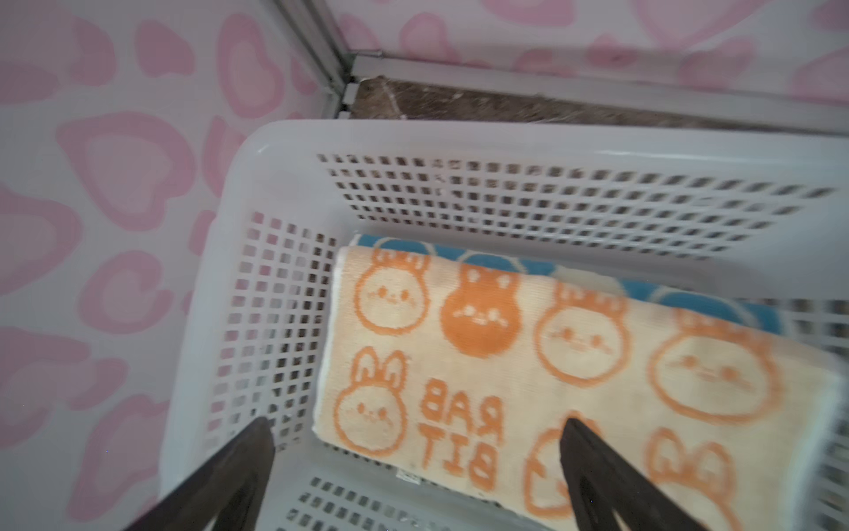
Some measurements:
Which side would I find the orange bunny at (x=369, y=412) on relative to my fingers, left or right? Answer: Hmm, left.
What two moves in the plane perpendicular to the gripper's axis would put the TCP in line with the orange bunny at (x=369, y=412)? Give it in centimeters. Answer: Go 2.7 centimeters left and 8.3 centimeters down.
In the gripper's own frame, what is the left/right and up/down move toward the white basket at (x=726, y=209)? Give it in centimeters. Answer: Go 16.0 centimeters right and 4.4 centimeters up.
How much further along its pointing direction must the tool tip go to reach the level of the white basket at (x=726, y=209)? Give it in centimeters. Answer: 8.2 centimeters from the fingertips.
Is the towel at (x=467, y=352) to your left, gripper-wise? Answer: no
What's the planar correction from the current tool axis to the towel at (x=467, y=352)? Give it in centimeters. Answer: Move the gripper 3.6 centimeters right and 4.4 centimeters down.
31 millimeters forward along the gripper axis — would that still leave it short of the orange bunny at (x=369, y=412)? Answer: yes
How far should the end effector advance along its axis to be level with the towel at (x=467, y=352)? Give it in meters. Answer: Still 0.085 meters.
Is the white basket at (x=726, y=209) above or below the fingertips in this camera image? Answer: In the camera image, the white basket at (x=726, y=209) is above the fingertips.
